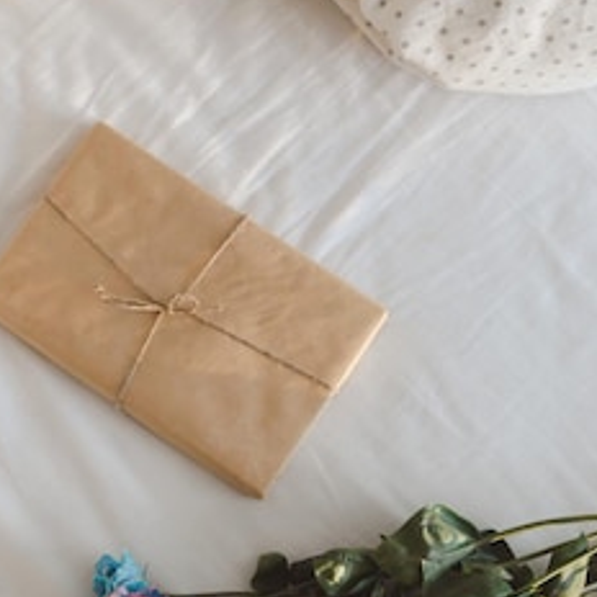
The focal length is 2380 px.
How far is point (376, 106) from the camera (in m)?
1.524
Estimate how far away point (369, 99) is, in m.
1.526
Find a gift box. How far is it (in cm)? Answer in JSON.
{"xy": [181, 310], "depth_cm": 146.3}
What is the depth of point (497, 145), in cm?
151.9
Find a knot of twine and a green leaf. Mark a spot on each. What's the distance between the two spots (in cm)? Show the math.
Knot of twine: at (153, 302), depth ≈ 146.9 cm
Green leaf: at (425, 544), depth ≈ 137.0 cm
Difference in the image plane ≈ 21.1 cm
Depth difference = 146.9 - 137.0 = 9.9 cm
Total distance = sqrt(difference in the image plane^2 + depth difference^2) = sqrt(21.1^2 + 9.9^2) = 23.3 cm
